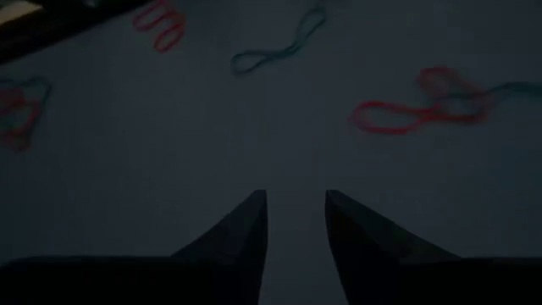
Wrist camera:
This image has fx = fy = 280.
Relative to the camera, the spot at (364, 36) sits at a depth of 31.5 cm.
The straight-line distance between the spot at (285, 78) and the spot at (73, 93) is 26.8 cm.
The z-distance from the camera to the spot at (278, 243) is 21.6 cm.
